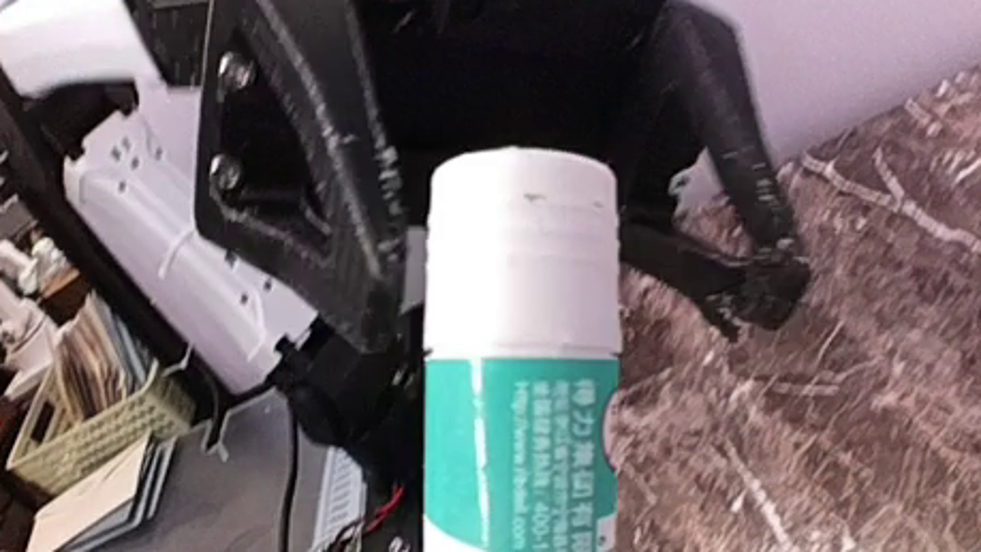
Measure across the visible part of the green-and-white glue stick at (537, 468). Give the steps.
True size ~ 2.1 cm
Opposite edges: (424, 468), (610, 468)
Size in pixels = 610 - 424 = 186 px
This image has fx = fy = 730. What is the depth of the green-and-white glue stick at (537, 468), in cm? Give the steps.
Depth = focal length * true size / size in pixels = 730 * 2.1 / 186 = 8.2 cm
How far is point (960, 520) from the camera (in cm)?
30.6
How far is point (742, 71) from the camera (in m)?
0.15
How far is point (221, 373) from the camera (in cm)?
74.4
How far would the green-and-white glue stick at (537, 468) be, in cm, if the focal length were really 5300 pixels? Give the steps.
Depth = focal length * true size / size in pixels = 5300 * 2.1 / 186 = 59.8 cm
